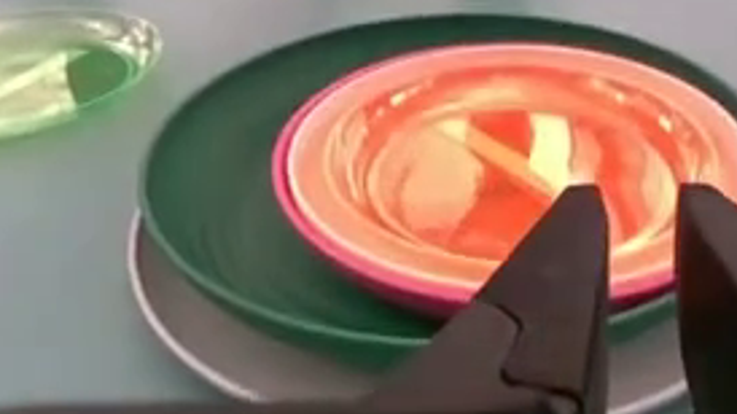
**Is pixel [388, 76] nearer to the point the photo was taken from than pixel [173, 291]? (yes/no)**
no

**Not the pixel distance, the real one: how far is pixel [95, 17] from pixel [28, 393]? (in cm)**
32.7

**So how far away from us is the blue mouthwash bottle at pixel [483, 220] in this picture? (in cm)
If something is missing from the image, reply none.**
none

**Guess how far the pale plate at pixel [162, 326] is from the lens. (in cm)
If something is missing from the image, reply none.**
32.2

